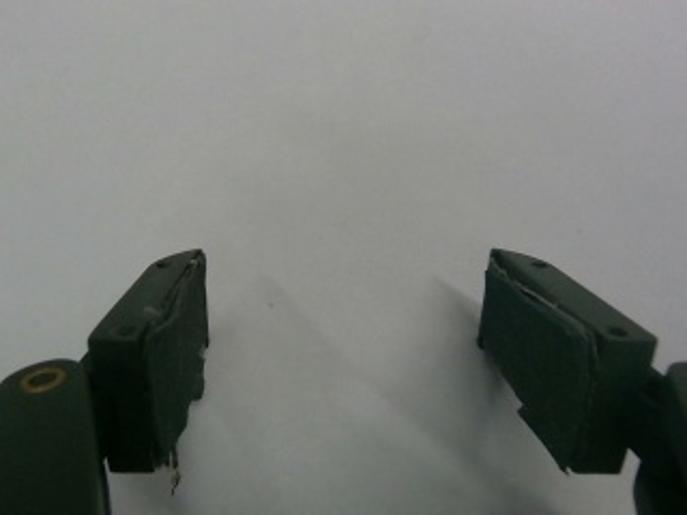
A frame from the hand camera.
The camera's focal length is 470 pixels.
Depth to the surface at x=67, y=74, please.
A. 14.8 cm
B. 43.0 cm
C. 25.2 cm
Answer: A
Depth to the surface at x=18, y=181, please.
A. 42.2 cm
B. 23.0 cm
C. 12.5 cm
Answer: C
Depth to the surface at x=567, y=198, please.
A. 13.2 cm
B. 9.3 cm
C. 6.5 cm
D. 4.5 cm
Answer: A
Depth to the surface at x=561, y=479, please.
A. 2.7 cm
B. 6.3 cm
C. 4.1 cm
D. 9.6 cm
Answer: D
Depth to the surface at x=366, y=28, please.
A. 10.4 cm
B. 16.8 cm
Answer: B
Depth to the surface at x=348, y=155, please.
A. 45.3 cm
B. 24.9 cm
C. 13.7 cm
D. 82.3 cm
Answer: C
